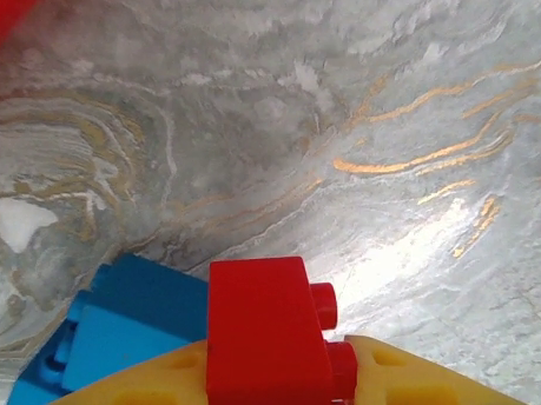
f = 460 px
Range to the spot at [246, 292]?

8.7cm

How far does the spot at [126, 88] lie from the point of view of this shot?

13.6cm

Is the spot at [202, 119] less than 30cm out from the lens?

yes

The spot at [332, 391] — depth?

7.0cm

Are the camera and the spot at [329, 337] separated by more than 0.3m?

no

